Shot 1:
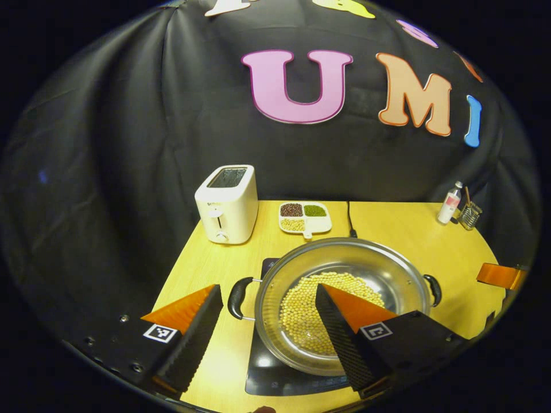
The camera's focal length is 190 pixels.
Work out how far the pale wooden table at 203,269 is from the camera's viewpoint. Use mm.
372
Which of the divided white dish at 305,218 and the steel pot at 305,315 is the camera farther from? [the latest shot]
divided white dish
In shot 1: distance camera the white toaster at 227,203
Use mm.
376
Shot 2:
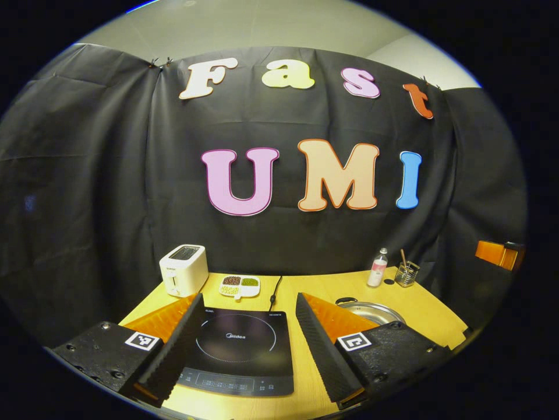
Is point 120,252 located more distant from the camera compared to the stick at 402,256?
no
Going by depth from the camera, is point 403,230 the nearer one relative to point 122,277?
no
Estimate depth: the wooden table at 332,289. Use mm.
654
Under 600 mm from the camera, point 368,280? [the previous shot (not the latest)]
yes
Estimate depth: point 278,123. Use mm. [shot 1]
488
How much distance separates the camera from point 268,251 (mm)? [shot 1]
431
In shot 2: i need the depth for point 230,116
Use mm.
641
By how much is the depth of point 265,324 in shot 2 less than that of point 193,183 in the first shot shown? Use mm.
192
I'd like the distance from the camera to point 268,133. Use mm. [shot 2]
653
